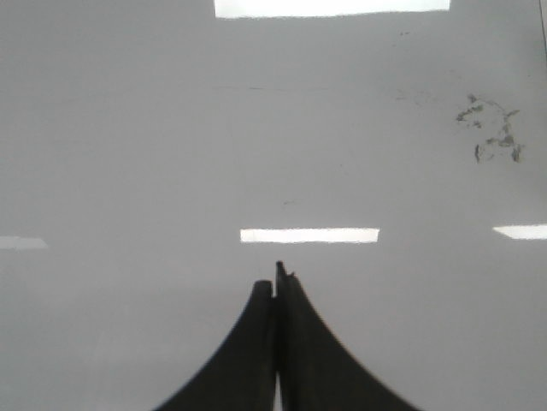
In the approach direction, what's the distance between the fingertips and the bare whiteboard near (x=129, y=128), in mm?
246 mm
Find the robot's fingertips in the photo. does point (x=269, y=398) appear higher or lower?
lower
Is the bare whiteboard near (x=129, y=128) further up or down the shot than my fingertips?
up
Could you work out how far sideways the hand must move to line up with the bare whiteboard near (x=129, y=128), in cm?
12.1 cm to the left
